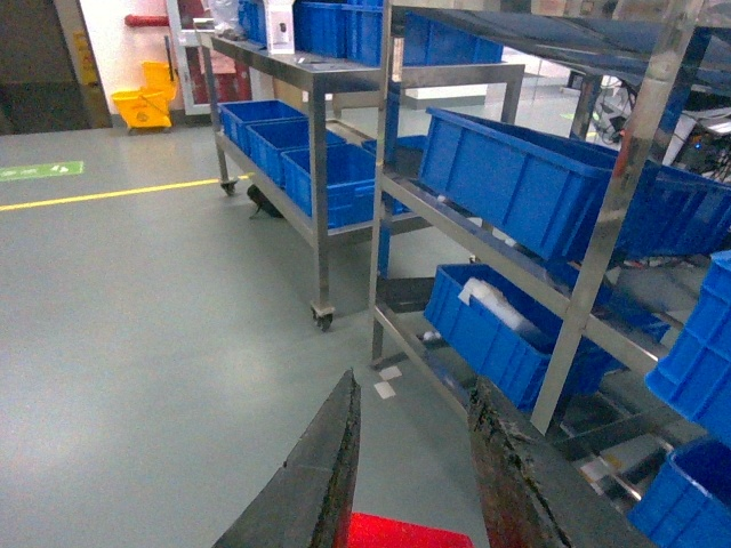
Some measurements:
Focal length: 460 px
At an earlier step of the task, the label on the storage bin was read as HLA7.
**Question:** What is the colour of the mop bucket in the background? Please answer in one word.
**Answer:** Yellow

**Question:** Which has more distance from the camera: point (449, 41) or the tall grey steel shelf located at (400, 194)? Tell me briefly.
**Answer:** My answer is point (449, 41).

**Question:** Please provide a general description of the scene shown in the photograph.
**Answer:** The photograph shows an indoor work area with a smooth floor and metal racks holding numerous plastic bins. A wheeled metal table stands near the racks, and a mop bucket is visible in the background. Two dark gripper fingers extend into view from the bottom edge, with a red object partly visible between them.

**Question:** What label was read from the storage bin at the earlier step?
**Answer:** HLA7

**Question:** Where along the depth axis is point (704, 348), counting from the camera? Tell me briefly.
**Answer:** 0.454 meters from the camera.

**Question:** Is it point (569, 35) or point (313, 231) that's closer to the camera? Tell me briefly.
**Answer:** Going with point (569, 35).

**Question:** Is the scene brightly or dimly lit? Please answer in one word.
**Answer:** Brightly

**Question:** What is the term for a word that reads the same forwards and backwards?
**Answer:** A palindrome

